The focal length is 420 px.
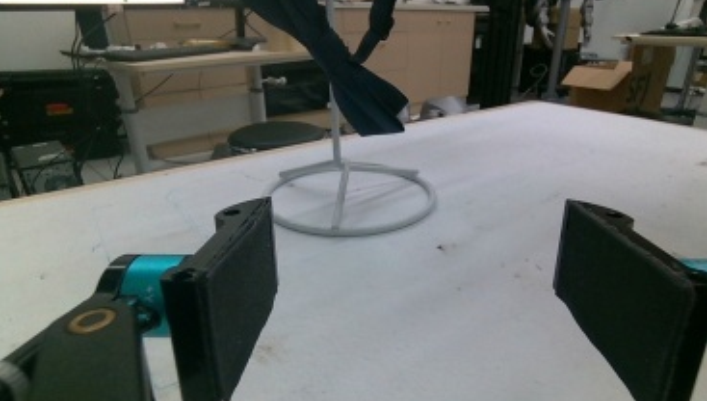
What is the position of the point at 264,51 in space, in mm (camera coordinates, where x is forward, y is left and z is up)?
(1648, 341, 579)

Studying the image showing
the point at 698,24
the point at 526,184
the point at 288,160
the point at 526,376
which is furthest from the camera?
the point at 698,24

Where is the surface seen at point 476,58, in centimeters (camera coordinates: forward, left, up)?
(359.1, -107.4, 123.0)

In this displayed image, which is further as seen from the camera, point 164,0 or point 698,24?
point 698,24

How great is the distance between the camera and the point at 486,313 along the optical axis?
0.669 ft

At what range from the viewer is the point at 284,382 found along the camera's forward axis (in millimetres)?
169

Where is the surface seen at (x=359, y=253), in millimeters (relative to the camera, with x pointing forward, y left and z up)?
(258, -4, -33)

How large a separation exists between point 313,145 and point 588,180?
0.28 metres

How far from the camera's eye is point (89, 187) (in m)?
0.36

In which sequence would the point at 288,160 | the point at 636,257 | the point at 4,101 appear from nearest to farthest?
the point at 636,257
the point at 288,160
the point at 4,101

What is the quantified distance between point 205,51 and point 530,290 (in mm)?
1541

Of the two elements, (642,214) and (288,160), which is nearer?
(642,214)

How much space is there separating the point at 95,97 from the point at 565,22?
338.3cm

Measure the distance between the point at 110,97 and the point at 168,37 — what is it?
1.587 feet

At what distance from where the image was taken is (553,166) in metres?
0.40

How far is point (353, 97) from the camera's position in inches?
9.72

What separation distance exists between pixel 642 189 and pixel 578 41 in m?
3.88

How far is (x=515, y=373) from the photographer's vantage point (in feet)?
0.55

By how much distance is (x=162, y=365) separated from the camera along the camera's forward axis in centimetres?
17.9

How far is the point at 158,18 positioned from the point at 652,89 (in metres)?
2.61

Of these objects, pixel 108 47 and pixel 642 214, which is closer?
pixel 642 214

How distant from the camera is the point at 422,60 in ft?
10.71

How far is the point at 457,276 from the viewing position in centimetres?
23.3
